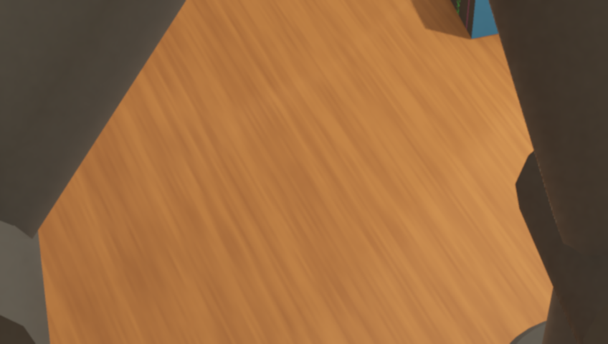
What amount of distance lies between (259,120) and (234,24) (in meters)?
0.09

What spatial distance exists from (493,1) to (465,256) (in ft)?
1.05

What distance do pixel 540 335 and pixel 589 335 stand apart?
0.14 m

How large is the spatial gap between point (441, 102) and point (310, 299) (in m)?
0.17

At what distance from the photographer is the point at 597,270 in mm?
506

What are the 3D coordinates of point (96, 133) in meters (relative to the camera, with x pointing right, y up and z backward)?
(-0.047, 0.009, -0.306)

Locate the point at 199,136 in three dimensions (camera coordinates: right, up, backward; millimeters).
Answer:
(-61, 21, -791)

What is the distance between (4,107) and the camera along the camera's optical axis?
28.4 centimetres

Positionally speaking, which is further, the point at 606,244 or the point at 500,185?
the point at 500,185

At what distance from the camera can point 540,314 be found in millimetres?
700

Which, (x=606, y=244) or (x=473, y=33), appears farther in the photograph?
(x=473, y=33)

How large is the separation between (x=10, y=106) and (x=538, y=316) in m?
0.46

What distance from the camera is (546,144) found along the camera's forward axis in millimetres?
467

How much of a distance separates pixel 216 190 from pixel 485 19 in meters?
0.20

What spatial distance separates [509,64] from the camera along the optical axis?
0.45 metres

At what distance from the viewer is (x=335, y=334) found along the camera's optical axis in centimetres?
69.3

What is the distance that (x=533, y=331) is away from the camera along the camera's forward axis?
2.132 feet

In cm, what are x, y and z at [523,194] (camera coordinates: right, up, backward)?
(9.0, -0.9, -55.8)

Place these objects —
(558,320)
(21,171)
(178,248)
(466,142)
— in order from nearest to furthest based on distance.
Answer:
(21,171) → (558,320) → (178,248) → (466,142)

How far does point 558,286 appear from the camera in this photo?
0.53m

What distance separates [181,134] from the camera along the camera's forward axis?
0.79 m

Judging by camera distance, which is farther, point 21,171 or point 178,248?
point 178,248

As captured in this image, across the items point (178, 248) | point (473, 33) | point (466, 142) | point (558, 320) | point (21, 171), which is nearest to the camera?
point (21, 171)
